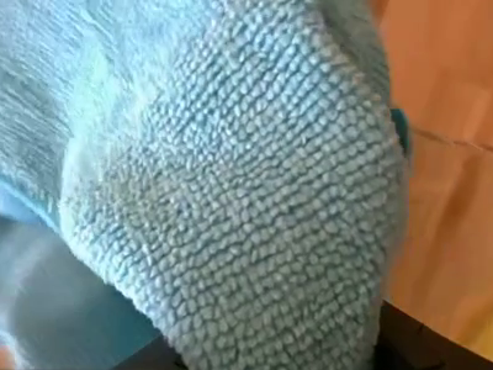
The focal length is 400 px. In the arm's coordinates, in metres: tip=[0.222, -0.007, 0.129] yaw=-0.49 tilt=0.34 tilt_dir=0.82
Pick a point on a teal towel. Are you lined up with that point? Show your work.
Teal towel: at (227, 210)
Spot straight below the gripper: (291, 295)
Gap right in the image ≈ -0.018 m
Gap up in the image ≈ 0.022 m
Image right, in the arm's axes = (cos(yaw), sin(yaw)) = (cos(-0.49), sin(-0.49)) = (0.882, -0.471)
Image up, in the arm's axes = (-sin(yaw), cos(yaw)) = (0.471, 0.882)
Move = gap right · image right + gap up · image up = -0.018 · (0.882, -0.471) + 0.022 · (0.471, 0.882) = (-0.006, 0.028) m
New position = tip + move = (0.222, -0.007) + (-0.006, 0.028) = (0.216, 0.021) m
Length of the move = √((-0.006)² + 0.028²) = 0.029 m
Lined up (within 0.02 m)? 0.029 ≥ 0.02, so no
